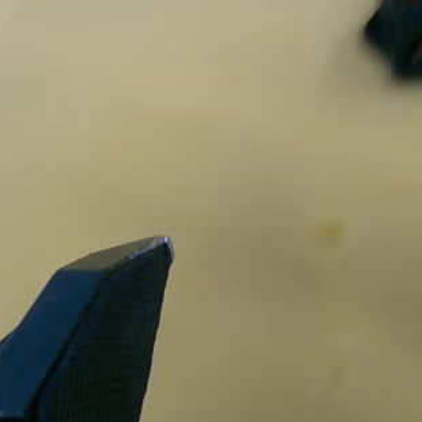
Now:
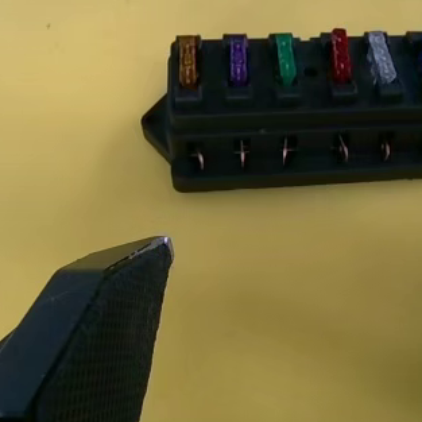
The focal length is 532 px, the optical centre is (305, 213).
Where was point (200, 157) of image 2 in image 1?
[420, 51]
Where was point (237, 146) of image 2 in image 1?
out of view
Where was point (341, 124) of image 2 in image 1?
out of view
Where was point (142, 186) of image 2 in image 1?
[364, 81]
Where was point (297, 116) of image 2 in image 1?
out of view
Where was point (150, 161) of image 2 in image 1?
[367, 62]
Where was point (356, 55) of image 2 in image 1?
out of view
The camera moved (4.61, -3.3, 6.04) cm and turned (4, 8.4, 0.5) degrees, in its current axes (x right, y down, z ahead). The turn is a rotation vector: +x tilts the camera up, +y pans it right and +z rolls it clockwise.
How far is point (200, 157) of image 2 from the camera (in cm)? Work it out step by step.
Same point in image 1: (420, 51)
Lens distortion: small
Corrected for the turn = (420, 51) rotated by (-4, -8.4, -0.5) degrees = (338, 93)
Disparity in x = 338 - 200 = 138 px
Pixels from centre = 338 - 305 = 33 px
Depth = (focal length * move right - pixels from centre * move ahead) / disparity = (532 * 4.61 - 33 * 6.04) / 138 = (2452.52 - 199.32) / 138 = 2253.2 / 138 = 16.3 cm
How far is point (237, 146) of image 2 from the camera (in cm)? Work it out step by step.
Same point in image 1: out of view, so can't triangulate
Depth ~ 16.4 cm
